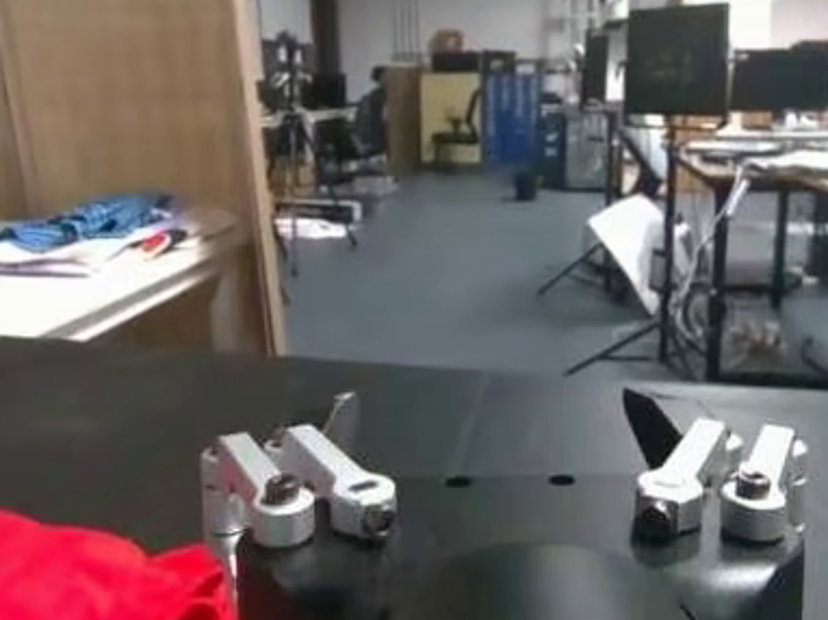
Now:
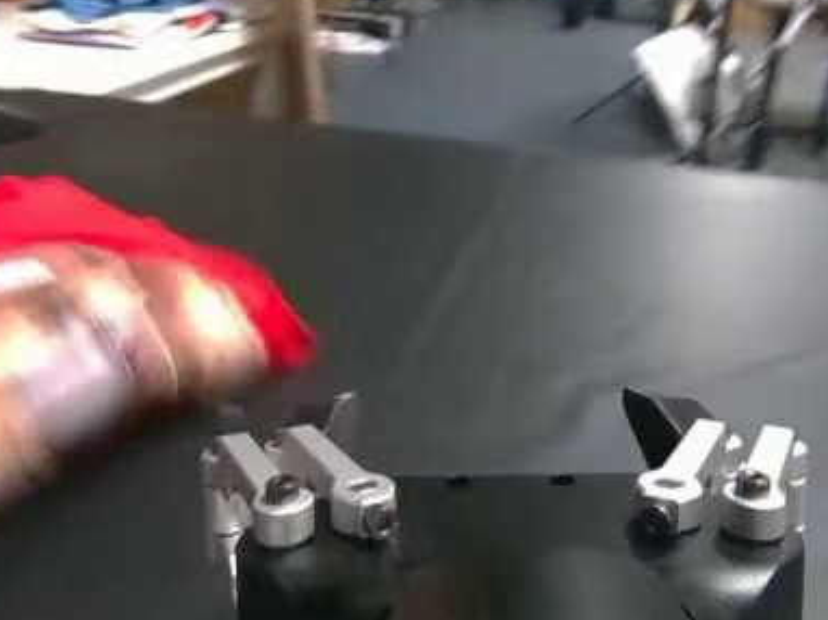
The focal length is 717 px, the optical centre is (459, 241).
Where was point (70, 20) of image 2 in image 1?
[24, 251]
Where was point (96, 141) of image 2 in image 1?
[37, 396]
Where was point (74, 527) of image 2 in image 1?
out of view
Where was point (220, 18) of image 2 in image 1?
[176, 236]
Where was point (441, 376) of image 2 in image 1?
out of view
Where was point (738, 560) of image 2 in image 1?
on the gripper
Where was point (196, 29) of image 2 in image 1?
[152, 250]
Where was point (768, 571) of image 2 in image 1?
on the gripper
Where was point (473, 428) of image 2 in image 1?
out of view
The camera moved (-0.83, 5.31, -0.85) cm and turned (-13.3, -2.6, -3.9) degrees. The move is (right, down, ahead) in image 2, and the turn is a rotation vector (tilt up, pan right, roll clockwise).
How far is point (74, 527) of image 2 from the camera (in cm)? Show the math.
Match in image 1: out of view, so can't triangulate
Depth by eye ≈ 27.0 cm
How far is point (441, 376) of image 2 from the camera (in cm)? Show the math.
Match in image 1: out of view, so can't triangulate
Depth by eye ≈ 36.9 cm
